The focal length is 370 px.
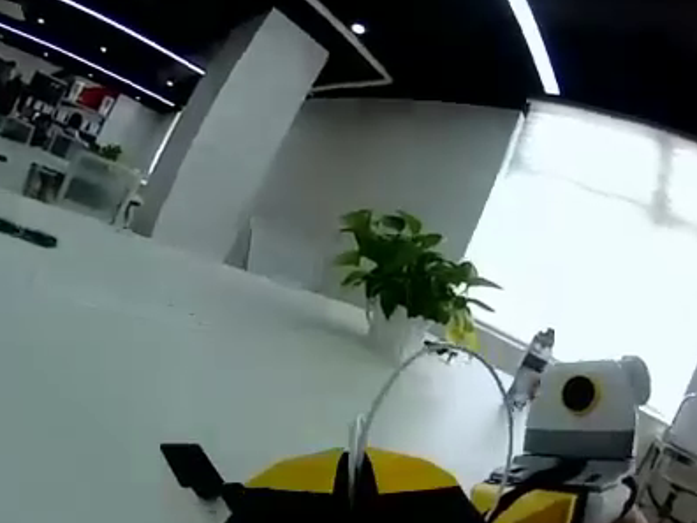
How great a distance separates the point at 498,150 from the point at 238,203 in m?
2.074

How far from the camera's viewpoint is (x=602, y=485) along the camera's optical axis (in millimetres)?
119

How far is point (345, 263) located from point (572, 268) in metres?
1.845

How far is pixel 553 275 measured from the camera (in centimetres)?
211.9

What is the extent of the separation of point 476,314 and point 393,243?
1.767 m

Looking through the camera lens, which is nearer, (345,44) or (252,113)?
(252,113)

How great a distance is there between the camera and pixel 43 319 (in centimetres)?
28.1

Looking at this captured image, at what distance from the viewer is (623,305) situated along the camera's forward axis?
5.793 feet

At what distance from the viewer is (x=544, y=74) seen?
191.6 cm

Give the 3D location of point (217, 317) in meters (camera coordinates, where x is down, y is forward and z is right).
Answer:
(0.093, 0.591, -0.220)

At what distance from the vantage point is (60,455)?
6.05 inches

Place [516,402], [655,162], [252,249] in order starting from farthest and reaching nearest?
[655,162] > [252,249] > [516,402]

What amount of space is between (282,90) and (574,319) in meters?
2.740

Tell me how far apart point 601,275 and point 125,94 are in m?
6.668

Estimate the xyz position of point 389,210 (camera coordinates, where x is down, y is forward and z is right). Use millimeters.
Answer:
(-415, 2991, 335)

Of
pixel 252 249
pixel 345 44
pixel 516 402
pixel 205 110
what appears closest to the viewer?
pixel 516 402

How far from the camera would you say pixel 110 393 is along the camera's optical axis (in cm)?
24.7

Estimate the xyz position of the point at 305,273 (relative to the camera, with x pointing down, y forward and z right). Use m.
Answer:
(0.055, 1.650, -0.192)

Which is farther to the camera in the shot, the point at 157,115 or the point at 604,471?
the point at 157,115

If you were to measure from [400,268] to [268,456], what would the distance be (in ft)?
1.897

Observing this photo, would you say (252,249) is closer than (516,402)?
No

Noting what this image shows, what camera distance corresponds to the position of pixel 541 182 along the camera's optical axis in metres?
2.320

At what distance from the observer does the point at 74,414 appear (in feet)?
0.646
